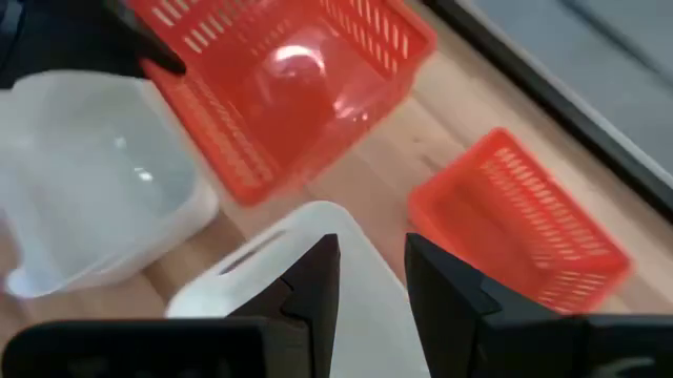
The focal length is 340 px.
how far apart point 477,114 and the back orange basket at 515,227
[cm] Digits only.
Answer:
12.4
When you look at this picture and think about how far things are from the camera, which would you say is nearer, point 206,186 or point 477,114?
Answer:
point 206,186
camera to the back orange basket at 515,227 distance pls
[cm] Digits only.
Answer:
32.5
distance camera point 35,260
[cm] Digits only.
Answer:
29.8
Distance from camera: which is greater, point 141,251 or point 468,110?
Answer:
point 468,110
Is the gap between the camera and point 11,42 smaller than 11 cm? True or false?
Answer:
False
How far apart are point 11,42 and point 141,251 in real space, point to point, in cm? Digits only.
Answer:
15.3
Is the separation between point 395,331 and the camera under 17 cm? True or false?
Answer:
False
